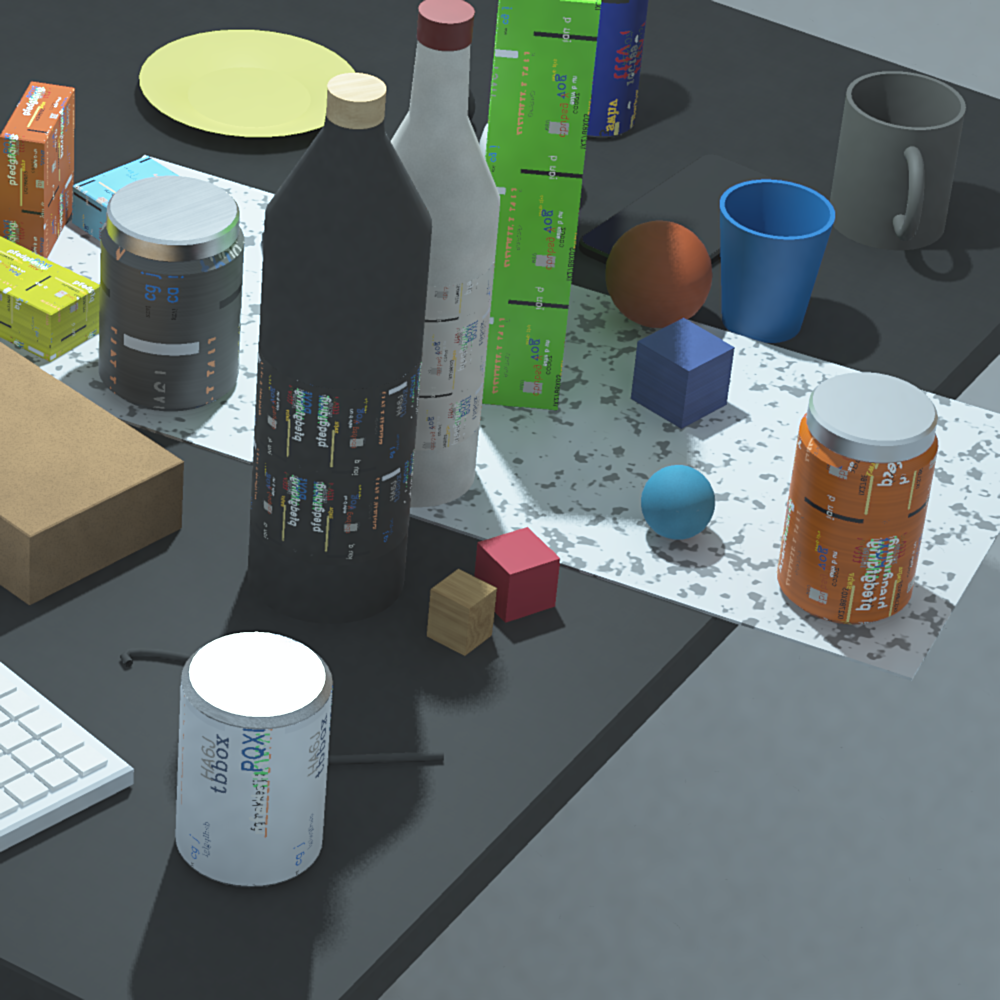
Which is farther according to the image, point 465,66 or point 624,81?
point 624,81

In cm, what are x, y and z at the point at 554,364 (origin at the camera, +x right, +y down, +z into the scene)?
(3.3, -8.1, 213.2)

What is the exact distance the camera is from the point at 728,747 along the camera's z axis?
3.09 m

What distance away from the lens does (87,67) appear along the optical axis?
2458 mm

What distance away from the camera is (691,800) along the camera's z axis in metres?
3.03

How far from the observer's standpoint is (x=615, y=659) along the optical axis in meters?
1.96

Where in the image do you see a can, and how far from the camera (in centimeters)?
(252,759), 173.0 centimeters

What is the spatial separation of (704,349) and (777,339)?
10.7 centimetres

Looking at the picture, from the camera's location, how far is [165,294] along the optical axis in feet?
6.77

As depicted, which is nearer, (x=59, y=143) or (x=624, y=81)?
(x=59, y=143)

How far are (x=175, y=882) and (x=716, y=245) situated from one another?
70.7 cm

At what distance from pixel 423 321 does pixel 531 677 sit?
205 millimetres

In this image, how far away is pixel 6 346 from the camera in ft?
6.82

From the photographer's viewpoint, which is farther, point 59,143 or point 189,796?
point 59,143

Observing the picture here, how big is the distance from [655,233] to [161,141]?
0.38 meters

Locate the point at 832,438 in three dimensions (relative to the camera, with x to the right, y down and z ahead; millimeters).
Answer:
(180, -33, 1935)

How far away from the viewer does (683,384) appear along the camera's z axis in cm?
213.0

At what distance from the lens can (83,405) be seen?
203.6 cm
